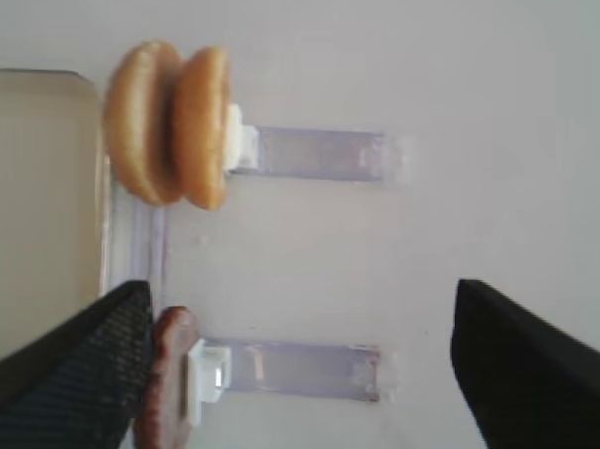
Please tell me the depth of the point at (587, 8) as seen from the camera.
32.6 cm
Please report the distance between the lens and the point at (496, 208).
33.1 cm
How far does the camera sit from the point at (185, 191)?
26.1 cm
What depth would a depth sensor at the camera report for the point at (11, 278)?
33.6 cm
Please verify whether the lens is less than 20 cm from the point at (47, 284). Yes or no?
no
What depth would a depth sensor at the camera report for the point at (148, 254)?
33.7 cm
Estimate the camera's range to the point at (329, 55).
33.0 cm
